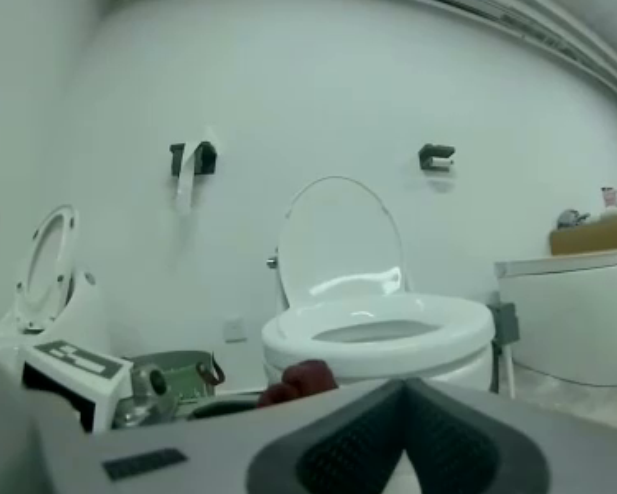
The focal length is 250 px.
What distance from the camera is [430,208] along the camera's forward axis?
3.618 feet

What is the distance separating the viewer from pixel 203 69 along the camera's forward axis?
1247mm

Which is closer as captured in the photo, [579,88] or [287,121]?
[287,121]

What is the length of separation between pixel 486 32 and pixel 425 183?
1743mm

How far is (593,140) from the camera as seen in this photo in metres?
1.198

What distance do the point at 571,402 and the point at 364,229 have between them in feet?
2.949

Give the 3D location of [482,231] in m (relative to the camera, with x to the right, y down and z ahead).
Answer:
(0.894, -0.092, 1.079)

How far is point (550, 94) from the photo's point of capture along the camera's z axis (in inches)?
49.77

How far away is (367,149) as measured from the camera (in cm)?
115.4

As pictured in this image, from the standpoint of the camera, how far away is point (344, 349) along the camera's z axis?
0.203 metres

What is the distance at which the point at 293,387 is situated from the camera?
0.165 m

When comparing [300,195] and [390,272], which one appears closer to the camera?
[390,272]

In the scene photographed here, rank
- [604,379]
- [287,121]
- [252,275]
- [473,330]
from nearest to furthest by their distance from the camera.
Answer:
[473,330] < [604,379] < [252,275] < [287,121]

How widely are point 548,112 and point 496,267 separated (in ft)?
5.267

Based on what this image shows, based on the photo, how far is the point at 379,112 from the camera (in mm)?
1189

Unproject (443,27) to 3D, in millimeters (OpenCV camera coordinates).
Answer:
(841, -1698, 1338)

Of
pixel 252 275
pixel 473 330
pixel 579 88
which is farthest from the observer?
pixel 579 88

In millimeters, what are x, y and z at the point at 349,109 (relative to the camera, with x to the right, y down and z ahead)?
(170, -703, 1191)

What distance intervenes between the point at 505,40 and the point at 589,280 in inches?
91.20

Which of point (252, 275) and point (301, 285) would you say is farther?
point (252, 275)

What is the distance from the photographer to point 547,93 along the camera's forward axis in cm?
126.5

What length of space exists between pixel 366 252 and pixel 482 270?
788mm

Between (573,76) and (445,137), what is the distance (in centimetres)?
230.6
